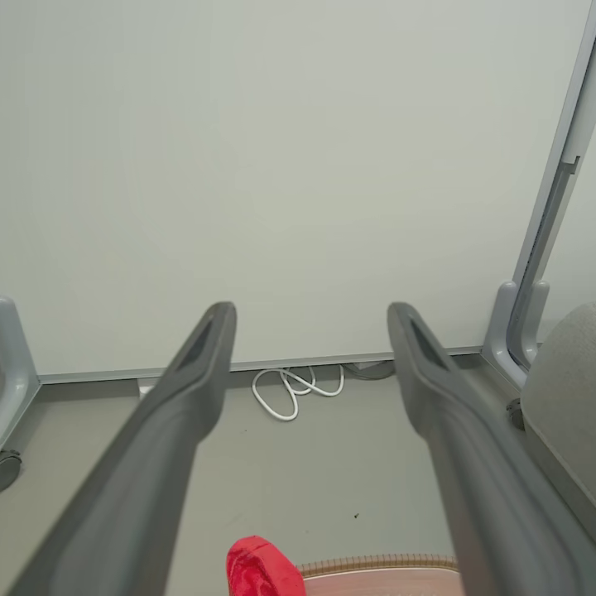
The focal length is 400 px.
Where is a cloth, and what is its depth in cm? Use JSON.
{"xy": [261, 572], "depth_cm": 35.6}
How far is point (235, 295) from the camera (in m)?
0.73
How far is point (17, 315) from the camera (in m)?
0.67
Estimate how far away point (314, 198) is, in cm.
67.6
